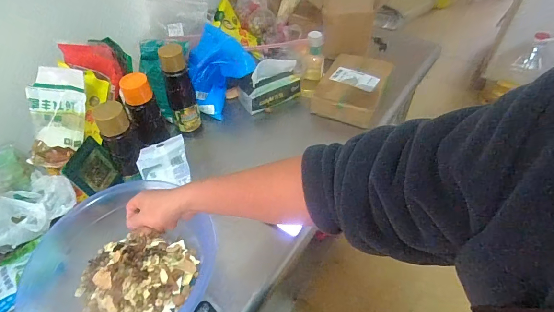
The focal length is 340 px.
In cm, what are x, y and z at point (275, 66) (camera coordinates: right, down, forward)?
(-0.7, -24.1, 88.6)

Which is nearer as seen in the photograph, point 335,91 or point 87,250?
point 87,250

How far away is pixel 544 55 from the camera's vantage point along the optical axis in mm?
1339

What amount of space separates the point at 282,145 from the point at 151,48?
445 mm

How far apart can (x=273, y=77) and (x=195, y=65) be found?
21.4 cm

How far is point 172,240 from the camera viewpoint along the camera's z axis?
65.1 cm

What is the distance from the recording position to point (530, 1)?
120.8cm

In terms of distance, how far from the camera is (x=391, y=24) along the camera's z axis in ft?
4.813

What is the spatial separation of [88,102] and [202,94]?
0.936ft

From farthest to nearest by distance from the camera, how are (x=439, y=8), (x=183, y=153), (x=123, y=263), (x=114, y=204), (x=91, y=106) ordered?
1. (x=439, y=8)
2. (x=91, y=106)
3. (x=183, y=153)
4. (x=114, y=204)
5. (x=123, y=263)

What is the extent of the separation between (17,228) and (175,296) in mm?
343

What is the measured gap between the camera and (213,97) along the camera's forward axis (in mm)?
907

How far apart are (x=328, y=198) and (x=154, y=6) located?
33.30 inches

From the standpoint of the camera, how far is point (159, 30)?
91.9 centimetres

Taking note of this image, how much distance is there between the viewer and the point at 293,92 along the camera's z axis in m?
0.943

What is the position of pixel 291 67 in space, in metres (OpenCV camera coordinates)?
(0.037, -0.244, 0.912)

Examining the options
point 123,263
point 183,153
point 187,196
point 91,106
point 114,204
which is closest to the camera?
point 187,196

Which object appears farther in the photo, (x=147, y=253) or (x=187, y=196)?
(x=147, y=253)

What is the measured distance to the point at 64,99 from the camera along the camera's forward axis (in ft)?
2.340

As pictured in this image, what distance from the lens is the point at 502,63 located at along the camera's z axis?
56.89 inches

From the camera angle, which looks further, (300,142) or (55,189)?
(300,142)

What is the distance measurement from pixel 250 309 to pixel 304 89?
1.912 feet

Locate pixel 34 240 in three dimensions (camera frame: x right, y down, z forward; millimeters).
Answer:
(-485, 167, 643)
